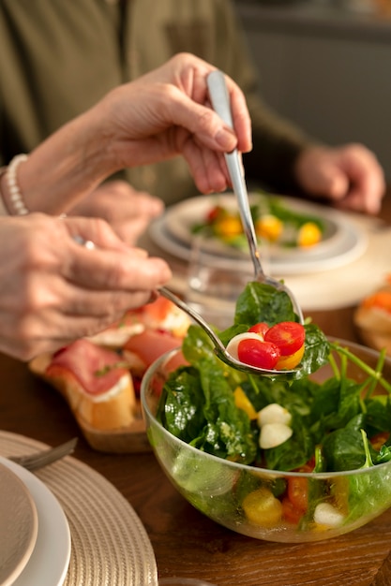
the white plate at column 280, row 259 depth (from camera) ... 131.4 centimeters
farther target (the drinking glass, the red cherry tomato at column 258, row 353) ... The drinking glass
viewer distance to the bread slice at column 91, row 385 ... 94.5 centimeters
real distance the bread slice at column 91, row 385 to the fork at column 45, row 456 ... 8.9 centimeters
